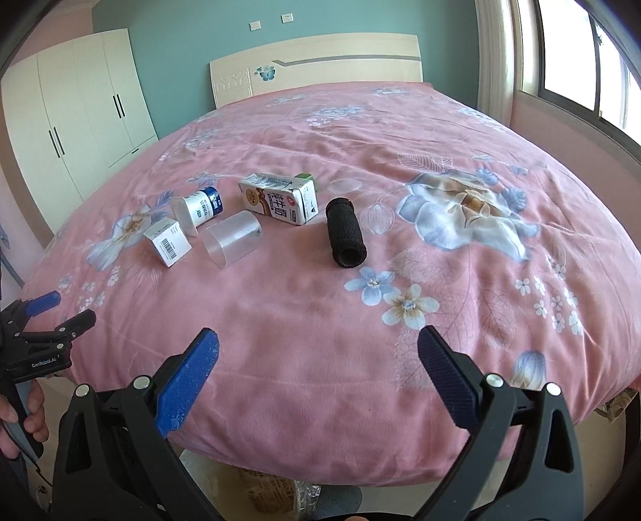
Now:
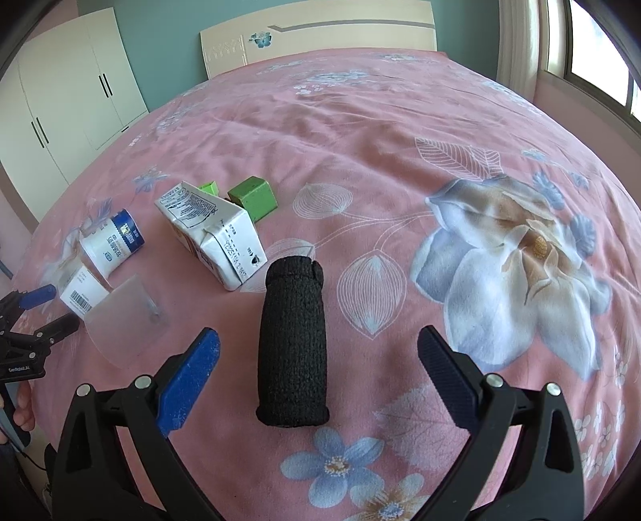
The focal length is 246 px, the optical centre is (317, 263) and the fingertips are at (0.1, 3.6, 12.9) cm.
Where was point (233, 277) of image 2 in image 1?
[303, 216]
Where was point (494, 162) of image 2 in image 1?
[448, 163]
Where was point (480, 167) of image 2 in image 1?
[438, 167]
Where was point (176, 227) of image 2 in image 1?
[262, 193]
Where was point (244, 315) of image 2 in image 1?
[309, 234]
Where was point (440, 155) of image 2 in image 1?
[413, 162]
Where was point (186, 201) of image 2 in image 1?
[266, 180]
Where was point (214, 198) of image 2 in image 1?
[287, 178]
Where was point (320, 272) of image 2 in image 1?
[352, 205]
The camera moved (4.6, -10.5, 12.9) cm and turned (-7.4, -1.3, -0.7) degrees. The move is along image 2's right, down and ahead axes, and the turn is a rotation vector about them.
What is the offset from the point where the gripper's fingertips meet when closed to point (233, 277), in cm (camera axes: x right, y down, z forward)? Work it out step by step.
In image 1: (303, 216)
Lens distortion: small
With the camera's turn undone = (303, 216) rotated by (7.4, 1.3, 0.7) degrees = (309, 182)
Disparity in y = 182 - 277 = -95 px
Pixels from centre = 182 - 263 = -81 px
Depth = (focal length × move down - pixels from centre × move ahead) / disparity = (246 × (-10.5) - (-81) × 12.9) / (-95) = (-2583 - (-1044.9)) / (-95) = -1538.1 / (-95) = 16.2 cm
Right of the camera ≈ -5.8 cm
Down from the camera ≈ 1.0 cm
From the fingertips = (right, down, depth) - fingertips = (-5.8, 1.0, 16.2) - (0.1, 3.6, 12.9) = (-5.9, -2.6, 3.3) cm
Between the fingers? no
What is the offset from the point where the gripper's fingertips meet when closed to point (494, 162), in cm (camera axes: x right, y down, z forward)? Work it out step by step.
In image 1: (448, 163)
Lens distortion: too large to triangulate
Estimated depth ≈ 19.9 cm
Right of the camera ≈ 19.2 cm
Down from the camera ≈ -10.9 cm
From the fingertips = (right, down, depth) - fingertips = (19.2, -10.9, 19.9) - (0.1, 3.6, 12.9) = (19.1, -14.5, 7.0) cm
Between the fingers? no
